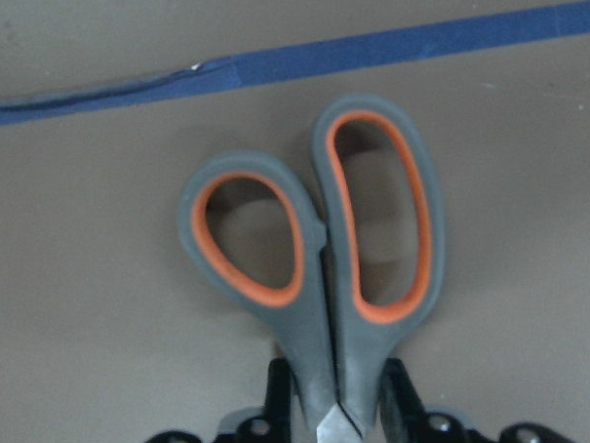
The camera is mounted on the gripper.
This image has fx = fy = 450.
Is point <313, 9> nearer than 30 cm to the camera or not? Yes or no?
yes

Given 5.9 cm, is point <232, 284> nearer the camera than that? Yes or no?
no

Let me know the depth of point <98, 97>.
about 13.5 cm

